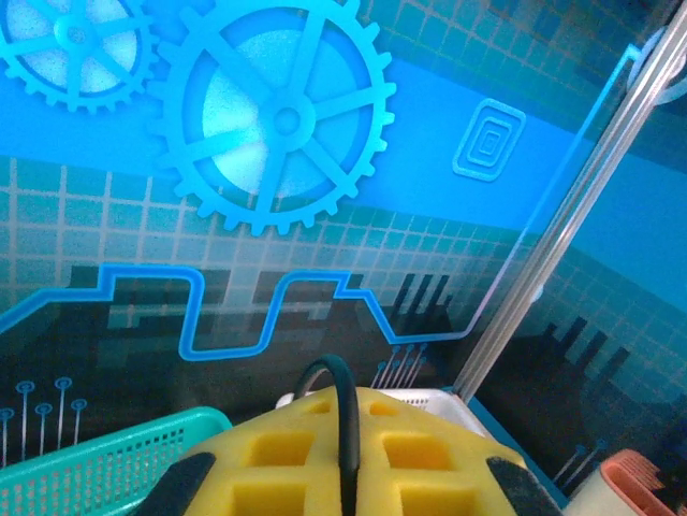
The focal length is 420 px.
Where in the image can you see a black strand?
(346, 430)

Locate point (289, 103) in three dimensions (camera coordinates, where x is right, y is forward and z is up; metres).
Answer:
(-0.060, 0.459, 0.169)

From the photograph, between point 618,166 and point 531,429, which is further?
point 531,429

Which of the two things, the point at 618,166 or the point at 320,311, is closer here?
the point at 320,311

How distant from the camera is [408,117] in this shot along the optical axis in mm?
542

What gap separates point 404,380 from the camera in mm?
879

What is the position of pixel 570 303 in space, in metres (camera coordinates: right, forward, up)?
(0.443, 0.810, -0.090)

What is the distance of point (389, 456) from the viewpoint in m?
0.072

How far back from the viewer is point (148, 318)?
0.513 meters

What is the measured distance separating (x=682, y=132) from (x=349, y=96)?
57.1 centimetres

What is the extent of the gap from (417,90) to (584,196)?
43.8cm

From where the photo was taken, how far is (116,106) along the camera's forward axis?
38.2 centimetres

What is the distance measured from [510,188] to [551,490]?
590 mm

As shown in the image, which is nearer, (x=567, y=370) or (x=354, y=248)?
(x=354, y=248)

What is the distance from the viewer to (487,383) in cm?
95.7

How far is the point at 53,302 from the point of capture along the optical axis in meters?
0.446

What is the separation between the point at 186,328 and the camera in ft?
1.794

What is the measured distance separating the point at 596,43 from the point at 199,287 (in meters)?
0.675
